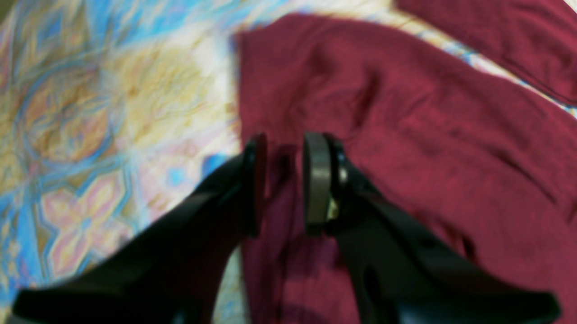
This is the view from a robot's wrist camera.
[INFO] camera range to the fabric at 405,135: 199 millimeters
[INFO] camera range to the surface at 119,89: 201 millimeters
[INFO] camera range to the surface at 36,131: 198 millimeters
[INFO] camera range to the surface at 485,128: 200 millimeters
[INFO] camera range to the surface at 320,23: 207 millimeters
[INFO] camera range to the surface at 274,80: 204 millimeters
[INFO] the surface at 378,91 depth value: 198 millimeters
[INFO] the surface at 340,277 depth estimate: 183 millimeters
